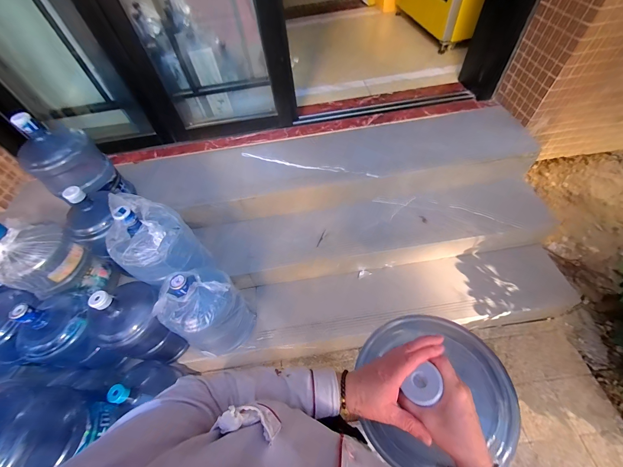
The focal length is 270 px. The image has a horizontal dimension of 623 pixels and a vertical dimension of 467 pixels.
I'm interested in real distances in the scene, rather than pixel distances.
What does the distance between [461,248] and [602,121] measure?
999 millimetres

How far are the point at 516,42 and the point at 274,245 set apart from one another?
1568 millimetres

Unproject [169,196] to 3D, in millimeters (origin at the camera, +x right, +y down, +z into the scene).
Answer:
(-726, -187, 1388)

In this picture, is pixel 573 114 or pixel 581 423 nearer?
pixel 581 423

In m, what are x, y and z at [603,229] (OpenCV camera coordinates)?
(1.575, -0.020, 1.464)

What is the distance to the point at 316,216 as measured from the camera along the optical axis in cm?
141.7

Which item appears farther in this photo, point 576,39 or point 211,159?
point 211,159

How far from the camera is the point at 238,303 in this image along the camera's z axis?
3.599 feet

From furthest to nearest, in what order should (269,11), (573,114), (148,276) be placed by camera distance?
1. (573,114)
2. (269,11)
3. (148,276)

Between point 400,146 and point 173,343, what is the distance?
1.464 metres

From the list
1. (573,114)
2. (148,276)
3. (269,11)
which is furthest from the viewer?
(573,114)

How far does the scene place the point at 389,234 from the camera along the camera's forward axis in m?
1.389

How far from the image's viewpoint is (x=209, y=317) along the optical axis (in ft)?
3.184

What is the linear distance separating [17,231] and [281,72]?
1.304 metres

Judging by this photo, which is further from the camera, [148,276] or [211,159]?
[211,159]

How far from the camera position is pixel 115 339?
99.2 centimetres

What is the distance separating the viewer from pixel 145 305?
1.071 meters

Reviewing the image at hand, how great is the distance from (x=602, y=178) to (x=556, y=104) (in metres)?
0.717

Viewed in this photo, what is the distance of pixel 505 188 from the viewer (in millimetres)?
1281

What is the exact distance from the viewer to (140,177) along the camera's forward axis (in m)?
1.484

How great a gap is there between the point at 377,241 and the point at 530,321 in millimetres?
834

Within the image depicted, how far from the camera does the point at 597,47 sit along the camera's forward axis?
1.093 meters

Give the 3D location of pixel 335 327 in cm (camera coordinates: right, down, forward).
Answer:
(11.1, 43.6, 125.5)
